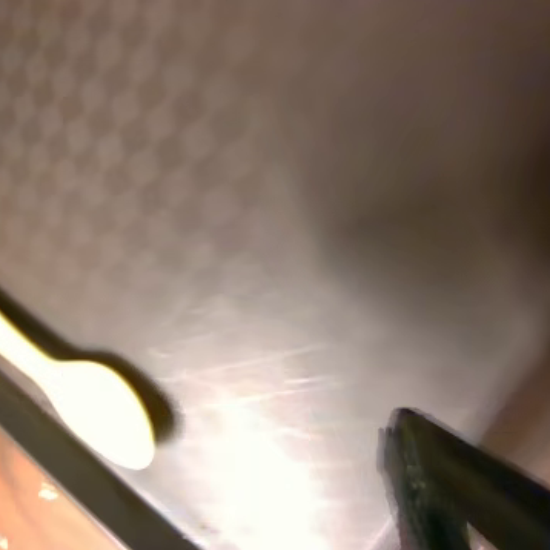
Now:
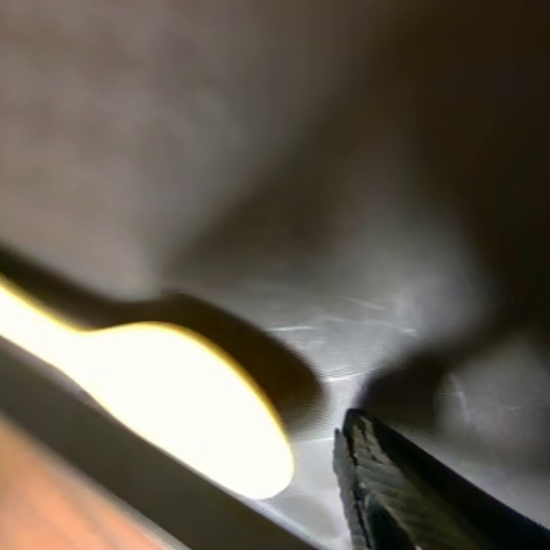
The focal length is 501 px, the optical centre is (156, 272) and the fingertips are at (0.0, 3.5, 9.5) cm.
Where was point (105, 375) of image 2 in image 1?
[63, 390]
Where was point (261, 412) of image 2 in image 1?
[144, 424]
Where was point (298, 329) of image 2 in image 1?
[172, 381]
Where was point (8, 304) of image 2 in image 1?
[10, 336]
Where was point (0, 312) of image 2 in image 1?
[4, 340]
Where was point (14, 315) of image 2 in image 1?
[13, 344]
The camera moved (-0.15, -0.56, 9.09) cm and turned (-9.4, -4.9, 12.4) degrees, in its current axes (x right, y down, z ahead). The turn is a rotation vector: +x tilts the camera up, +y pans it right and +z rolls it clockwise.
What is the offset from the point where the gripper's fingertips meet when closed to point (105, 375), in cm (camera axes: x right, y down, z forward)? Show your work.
Same point in image 1: (63, 390)
Lens distortion: small
Without the rotation = (63, 390) rotated by (9.4, 4.9, -12.4) degrees = (126, 317)
Disparity in y = 317 − 375 = -58 px
Pixels from centre = 317 − 272 = 45 px
Depth = (focal length × move down − pixels from centre × move ahead) ÷ disparity = (501 × (-0.56) − 45 × 9.09) ÷ (-58) = (-280.56 − 409.05) ÷ (-58) = -689.61 ÷ (-58) = 11.9 cm
Right of the camera = (x − centre x) × depth ÷ focal length = (105 − 156) × 11.9 ÷ 501 = -1.2 cm
Down from the camera = (y − centre y) × depth ÷ focal length = (375 − 272) × 11.9 ÷ 501 = 2.4 cm
Offset = (right, down, depth) − fingertips = (-1.2, 2.4, 11.9) − (0.0, 3.5, 9.5) = (-1.2, -1.1, 2.4) cm
Between the fingers? no
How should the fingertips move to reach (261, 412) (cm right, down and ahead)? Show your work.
Same point in image 1: (144, 424)
Lens distortion: small
Without the rotation = (144, 424) rotated by (9.4, 4.9, -12.4) degrees = (210, 333)
Disparity in y = 333 − 412 = -79 px
Pixels from centre = 333 − 272 = 61 px
Depth = (focal length × move down − pixels from centre × move ahead) ÷ disparity = (501 × (-0.56) − 61 × 9.09) ÷ (-79) = (-280.56 − 554.49) ÷ (-79) = -835.05 ÷ (-79) = 10.6 cm
Right of the camera = (x − centre x) × depth ÷ focal length = (261 − 156) × 10.6 ÷ 501 = 2.2 cm
Down from the camera = (y − centre y) × depth ÷ focal length = (412 − 272) × 10.6 ÷ 501 = 3.0 cm
Offset = (right, down, depth) − fingertips = (2.2, 3.0, 10.6) − (0.0, 3.5, 9.5) = (2.2, -0.5, 1.1) cm
Between the fingers? maybe
